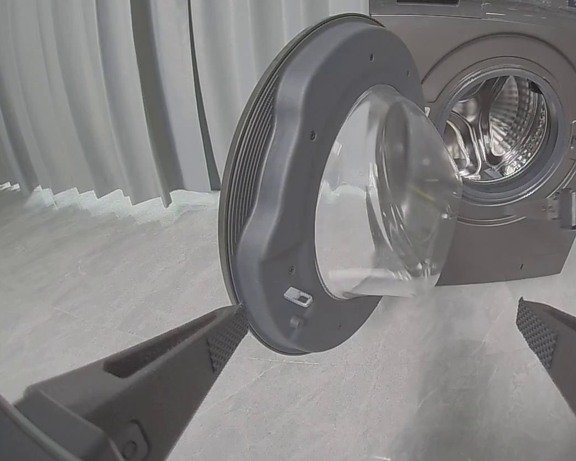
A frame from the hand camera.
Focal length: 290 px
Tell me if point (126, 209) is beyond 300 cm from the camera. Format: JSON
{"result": false}
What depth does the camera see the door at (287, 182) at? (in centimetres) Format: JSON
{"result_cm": 23.0}
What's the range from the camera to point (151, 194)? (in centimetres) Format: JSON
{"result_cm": 133.8}
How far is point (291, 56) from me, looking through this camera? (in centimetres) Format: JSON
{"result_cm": 21.8}
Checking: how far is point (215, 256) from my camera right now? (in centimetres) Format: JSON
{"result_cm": 109.4}
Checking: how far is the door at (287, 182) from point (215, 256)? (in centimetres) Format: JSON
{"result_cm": 91.3}
